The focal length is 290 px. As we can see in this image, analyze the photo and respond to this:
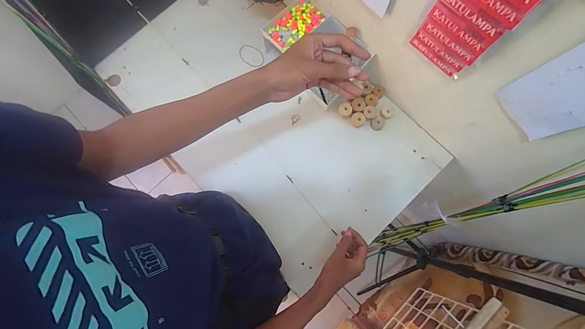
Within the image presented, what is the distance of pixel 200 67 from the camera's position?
0.77 metres

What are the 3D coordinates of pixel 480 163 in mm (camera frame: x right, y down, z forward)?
(416, -3, 634)

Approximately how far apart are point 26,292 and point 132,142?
227 mm

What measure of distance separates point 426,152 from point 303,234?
35.9cm

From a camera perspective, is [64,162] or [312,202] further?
[312,202]

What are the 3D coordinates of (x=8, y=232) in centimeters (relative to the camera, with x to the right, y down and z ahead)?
(-19.8, 4.7, 19.9)

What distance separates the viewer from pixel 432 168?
2.267 ft

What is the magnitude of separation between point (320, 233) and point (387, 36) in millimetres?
445

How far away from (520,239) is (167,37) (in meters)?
1.08

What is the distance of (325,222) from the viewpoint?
0.67m

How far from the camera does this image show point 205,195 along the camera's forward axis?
1.726 ft

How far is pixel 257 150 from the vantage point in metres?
0.71

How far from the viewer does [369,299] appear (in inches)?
50.55

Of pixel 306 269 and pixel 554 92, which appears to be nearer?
pixel 554 92

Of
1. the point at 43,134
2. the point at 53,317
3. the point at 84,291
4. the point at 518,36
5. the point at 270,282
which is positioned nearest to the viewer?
the point at 53,317

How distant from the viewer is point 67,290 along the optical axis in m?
0.21

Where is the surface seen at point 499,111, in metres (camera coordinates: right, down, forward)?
(0.360, -0.093, 0.497)

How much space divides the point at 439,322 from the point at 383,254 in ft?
2.15

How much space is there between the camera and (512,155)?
0.54 meters

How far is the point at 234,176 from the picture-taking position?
699 mm

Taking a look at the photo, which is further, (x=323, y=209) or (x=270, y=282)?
(x=323, y=209)

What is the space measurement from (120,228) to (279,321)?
299 mm

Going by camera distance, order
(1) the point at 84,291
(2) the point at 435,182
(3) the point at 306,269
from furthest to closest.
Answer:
(2) the point at 435,182 > (3) the point at 306,269 > (1) the point at 84,291
